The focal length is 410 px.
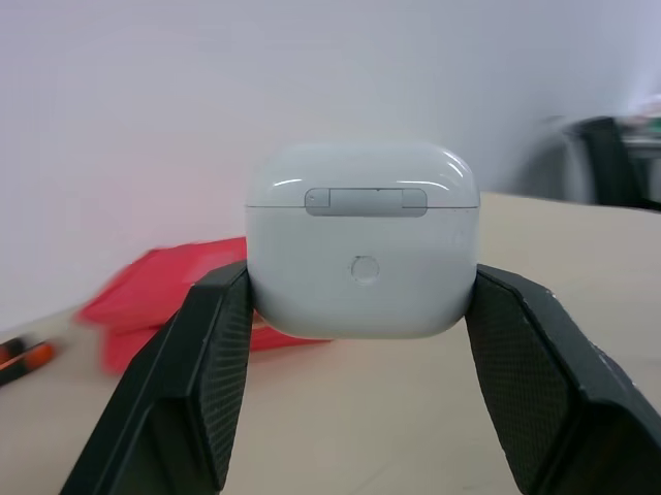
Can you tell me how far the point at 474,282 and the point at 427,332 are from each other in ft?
0.052

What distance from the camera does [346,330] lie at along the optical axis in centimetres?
9.2

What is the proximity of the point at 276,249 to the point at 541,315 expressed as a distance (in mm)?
54

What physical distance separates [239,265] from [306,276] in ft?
0.065

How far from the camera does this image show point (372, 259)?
0.290 feet

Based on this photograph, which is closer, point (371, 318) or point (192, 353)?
point (192, 353)

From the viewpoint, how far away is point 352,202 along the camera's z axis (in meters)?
0.087

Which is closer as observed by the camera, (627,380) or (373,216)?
(627,380)

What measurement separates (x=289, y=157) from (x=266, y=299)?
0.033 meters

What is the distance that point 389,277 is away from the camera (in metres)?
0.088

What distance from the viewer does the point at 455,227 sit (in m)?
0.087

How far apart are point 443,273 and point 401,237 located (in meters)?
0.012

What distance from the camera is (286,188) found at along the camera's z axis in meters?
0.088

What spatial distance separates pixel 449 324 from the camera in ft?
0.298

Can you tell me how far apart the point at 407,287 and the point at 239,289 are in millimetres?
36

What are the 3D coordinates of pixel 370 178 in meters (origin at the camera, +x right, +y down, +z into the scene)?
(0.009, -0.015, 0.087)

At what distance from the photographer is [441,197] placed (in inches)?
3.39

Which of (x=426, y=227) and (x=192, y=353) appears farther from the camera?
(x=426, y=227)

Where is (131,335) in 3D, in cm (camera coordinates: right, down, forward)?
(-19.8, 8.9, 40.2)

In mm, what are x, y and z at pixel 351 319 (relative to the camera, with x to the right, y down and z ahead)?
(5, 16, 91)

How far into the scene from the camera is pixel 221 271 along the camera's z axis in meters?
0.096
